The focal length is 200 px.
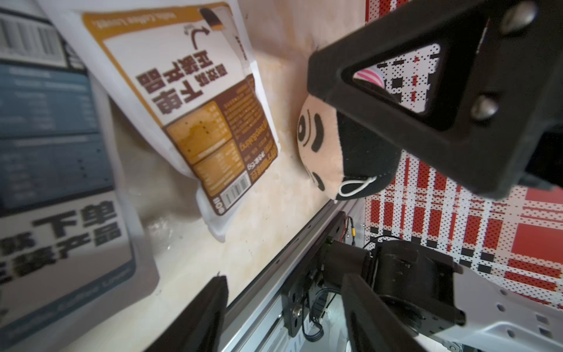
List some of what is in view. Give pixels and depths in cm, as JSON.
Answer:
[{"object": "brown-orange bag", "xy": [194, 100], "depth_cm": 9.4}, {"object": "grey bag", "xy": [55, 152], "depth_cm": 6.5}]

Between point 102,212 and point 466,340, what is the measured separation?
29.7 centimetres

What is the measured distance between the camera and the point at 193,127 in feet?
0.312

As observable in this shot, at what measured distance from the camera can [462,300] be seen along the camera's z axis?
0.187 m

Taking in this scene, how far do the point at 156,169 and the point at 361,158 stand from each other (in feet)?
0.477

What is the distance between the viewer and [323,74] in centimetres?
8.9

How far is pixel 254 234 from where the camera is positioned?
6.91 inches

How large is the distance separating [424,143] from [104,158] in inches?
4.75

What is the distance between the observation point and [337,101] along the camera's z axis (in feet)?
0.287

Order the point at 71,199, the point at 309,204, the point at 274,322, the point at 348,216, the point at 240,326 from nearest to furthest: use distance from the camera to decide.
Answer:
the point at 71,199
the point at 240,326
the point at 274,322
the point at 309,204
the point at 348,216

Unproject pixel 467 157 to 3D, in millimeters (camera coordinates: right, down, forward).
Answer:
(58, -5, 63)

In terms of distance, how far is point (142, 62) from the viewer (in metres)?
0.079

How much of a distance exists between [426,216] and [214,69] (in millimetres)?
560

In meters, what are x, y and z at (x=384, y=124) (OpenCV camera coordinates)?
(0.041, -0.019, 0.080)

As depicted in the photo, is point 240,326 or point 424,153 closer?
point 424,153

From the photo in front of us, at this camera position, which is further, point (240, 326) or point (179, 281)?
point (240, 326)

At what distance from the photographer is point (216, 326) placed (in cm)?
8.5

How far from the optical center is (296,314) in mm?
226
